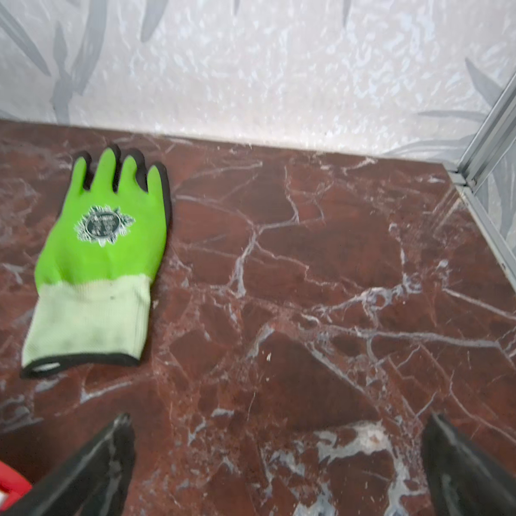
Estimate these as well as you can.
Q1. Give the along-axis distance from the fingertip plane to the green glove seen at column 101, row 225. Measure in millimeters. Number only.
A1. 185

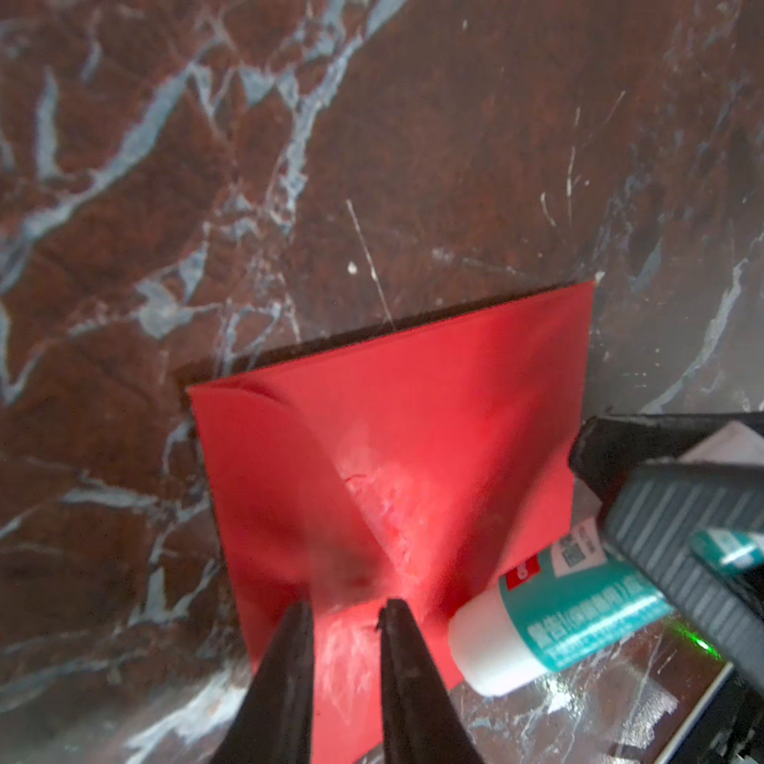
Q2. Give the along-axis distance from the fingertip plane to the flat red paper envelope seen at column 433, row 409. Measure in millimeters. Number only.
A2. 27

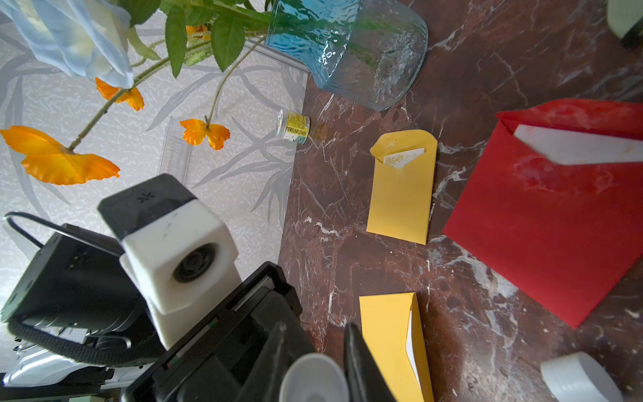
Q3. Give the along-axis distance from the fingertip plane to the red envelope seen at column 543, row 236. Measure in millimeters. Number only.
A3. 74

